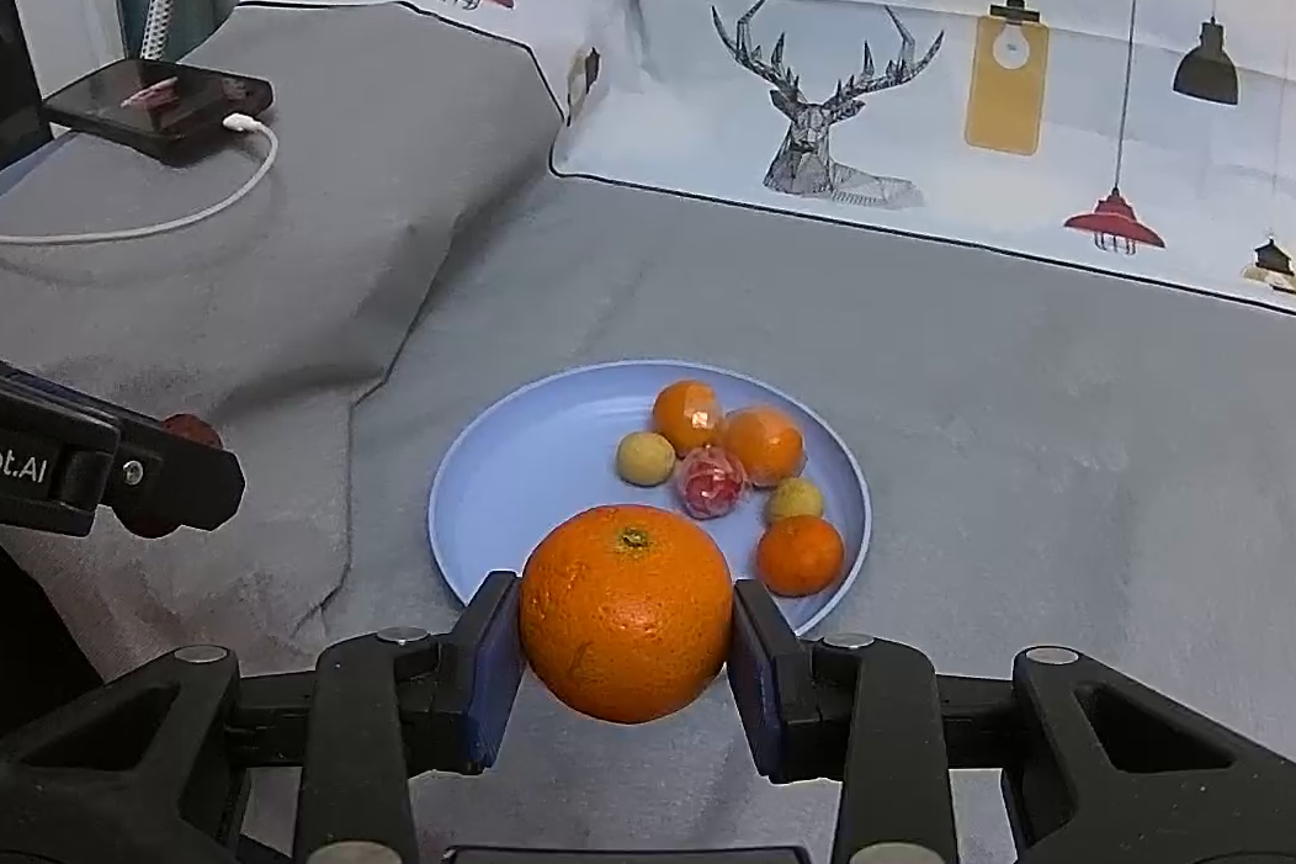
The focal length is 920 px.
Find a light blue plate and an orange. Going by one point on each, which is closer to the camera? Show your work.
Light blue plate: at (536, 460), depth ≈ 46.1 cm
Orange: at (625, 599), depth ≈ 12.8 cm
Comparison: 12.8 < 46.1
Closer: orange
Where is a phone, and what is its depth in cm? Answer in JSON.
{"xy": [166, 110], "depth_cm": 44.7}
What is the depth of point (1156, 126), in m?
0.628
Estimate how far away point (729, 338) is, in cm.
55.2
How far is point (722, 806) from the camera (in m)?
0.318
